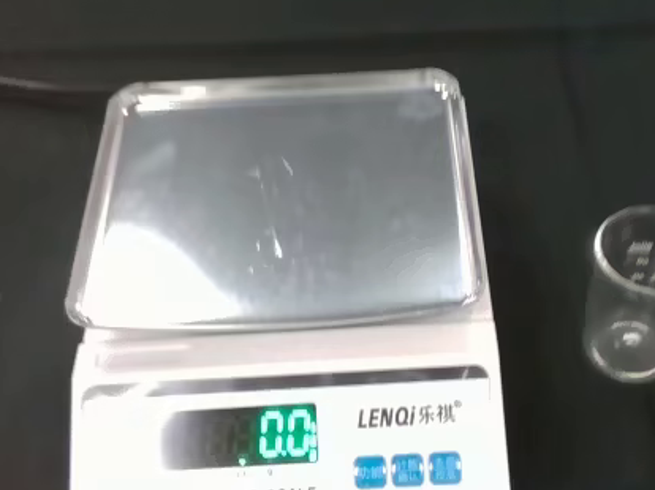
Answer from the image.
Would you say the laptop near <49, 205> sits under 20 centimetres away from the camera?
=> can't see any laptop
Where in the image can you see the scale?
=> <285, 323>
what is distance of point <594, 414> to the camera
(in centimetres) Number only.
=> 46
